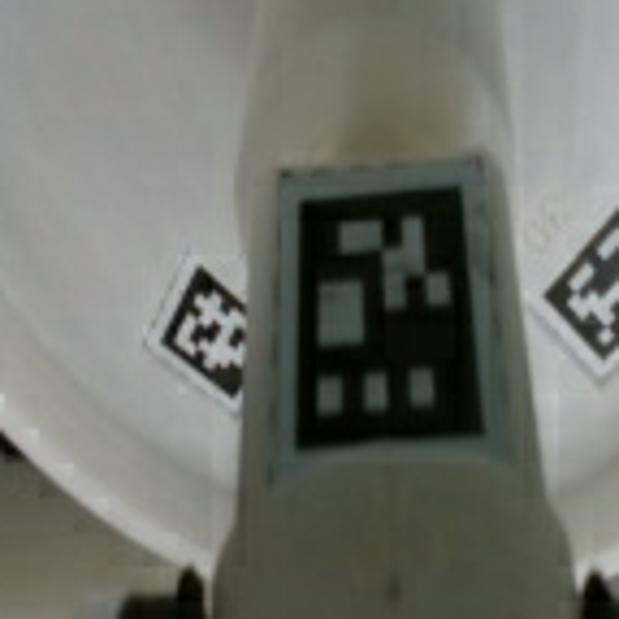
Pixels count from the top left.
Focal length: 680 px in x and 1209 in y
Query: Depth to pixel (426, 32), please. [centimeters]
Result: 9.3
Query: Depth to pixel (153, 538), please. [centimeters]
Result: 18.0
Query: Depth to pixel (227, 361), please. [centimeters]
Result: 16.5
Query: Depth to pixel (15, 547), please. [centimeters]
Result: 20.0
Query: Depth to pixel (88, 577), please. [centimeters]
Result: 19.9
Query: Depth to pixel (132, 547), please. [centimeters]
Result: 19.9
